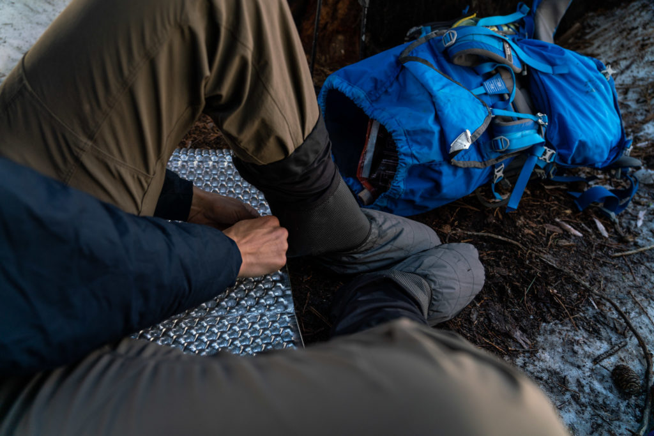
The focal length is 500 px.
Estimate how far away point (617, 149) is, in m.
1.087
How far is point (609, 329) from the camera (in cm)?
94.2
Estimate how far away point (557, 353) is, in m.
0.900
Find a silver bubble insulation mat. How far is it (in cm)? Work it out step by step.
Pixel: (241, 303)
Opposite edges: (211, 150), (241, 352)
Apparent size = sqrt((241 - 211)^2 + (352 - 150)^2) = 204 px
Real size ≈ 34.0 cm
Distance from the camera = focal length * real size / apparent size = 500 * 34.0 / 204 = 83.3 cm
